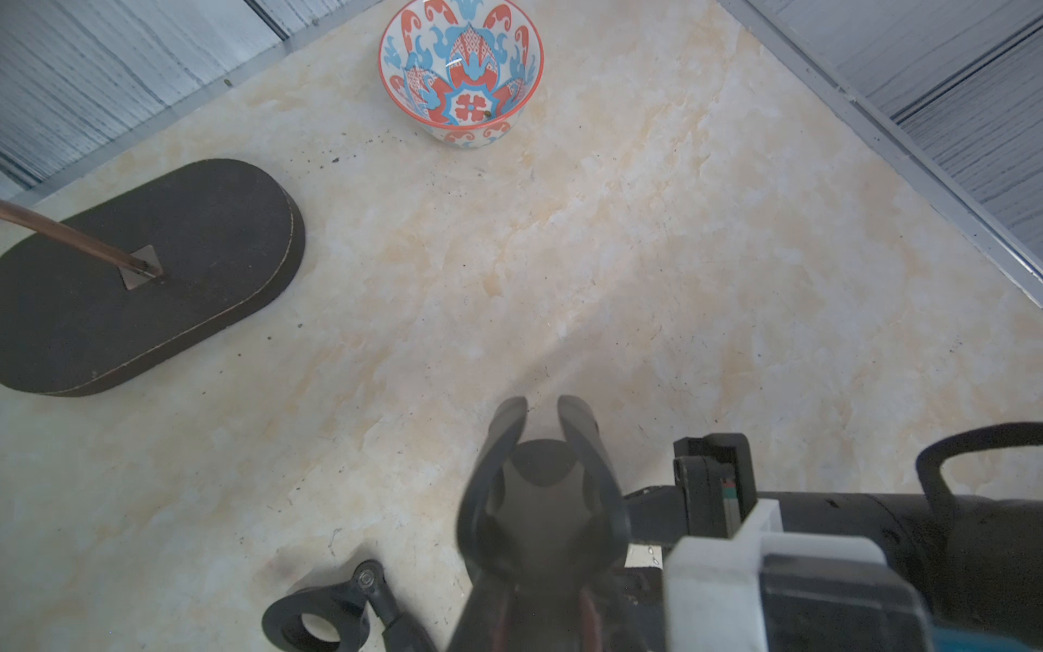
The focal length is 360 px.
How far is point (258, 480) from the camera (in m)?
0.25
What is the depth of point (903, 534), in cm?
13.5
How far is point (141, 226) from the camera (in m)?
0.27
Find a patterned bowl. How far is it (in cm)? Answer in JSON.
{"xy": [462, 62], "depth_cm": 30.8}
